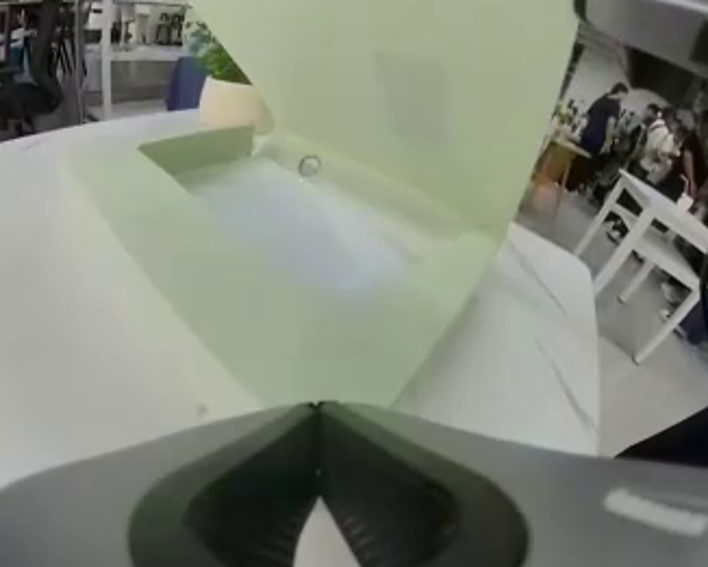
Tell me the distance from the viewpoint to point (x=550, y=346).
around 283 millimeters
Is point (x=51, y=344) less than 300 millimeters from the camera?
yes
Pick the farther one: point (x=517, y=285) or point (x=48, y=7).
point (x=48, y=7)
